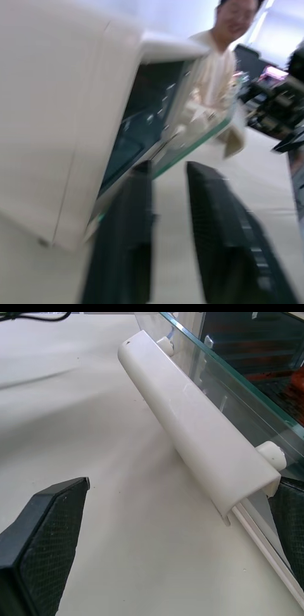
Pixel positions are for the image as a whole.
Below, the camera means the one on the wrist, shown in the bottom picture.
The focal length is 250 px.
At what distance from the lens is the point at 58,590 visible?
73mm

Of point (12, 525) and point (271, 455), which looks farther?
point (271, 455)

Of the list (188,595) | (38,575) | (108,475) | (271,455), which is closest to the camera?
(38,575)

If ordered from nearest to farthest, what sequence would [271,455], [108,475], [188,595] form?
[271,455], [188,595], [108,475]

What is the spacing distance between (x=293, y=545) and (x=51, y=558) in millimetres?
72

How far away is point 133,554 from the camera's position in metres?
0.20

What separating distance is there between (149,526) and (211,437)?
141mm

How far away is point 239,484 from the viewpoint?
82 mm

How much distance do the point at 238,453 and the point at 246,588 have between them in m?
0.14

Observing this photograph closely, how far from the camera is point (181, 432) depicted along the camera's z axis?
3.96 inches

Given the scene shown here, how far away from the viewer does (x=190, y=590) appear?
18.2 centimetres

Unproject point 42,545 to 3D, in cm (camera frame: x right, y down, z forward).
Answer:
(-2.8, 2.1, 6.5)

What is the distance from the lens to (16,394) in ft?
1.09

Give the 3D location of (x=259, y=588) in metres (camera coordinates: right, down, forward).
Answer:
(0.080, 0.093, 0.181)

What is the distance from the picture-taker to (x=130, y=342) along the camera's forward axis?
13.7 centimetres

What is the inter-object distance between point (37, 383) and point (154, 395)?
295mm

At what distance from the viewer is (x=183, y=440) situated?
100 millimetres

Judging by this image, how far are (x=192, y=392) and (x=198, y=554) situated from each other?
0.14 metres

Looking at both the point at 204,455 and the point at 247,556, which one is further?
the point at 247,556

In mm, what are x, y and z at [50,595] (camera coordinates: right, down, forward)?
(-27, 35, 68)

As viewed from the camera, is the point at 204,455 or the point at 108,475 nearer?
the point at 204,455

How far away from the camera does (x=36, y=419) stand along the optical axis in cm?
30.5
